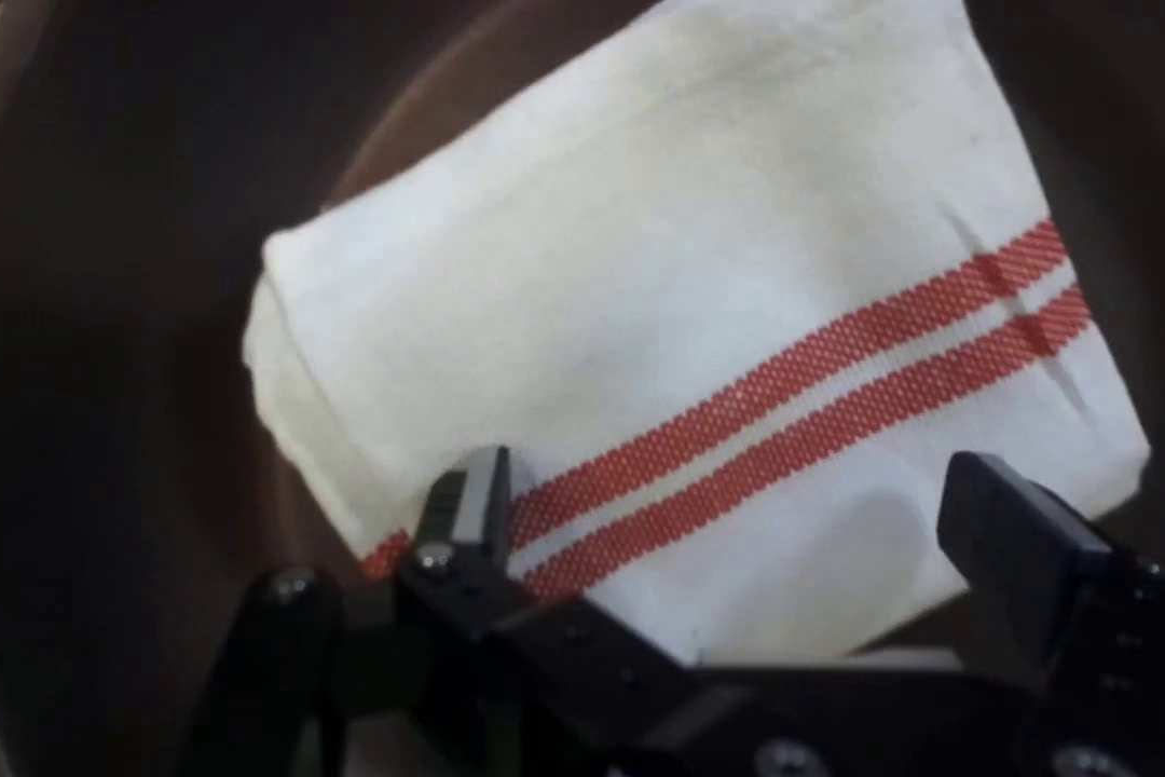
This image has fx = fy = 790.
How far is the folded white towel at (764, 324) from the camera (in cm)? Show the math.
Physical size ≈ 15.3 cm
Endpoints: (355, 552), (1037, 172)
Size in pixels = √((1037 − 355)² + (552 − 172)²) = 781 px
Depth = focal length × physical size / size in pixels = 790 × 15.3 / 781 = 15.5 cm
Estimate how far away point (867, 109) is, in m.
0.150
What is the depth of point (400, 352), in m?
0.155
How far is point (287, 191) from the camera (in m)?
0.172
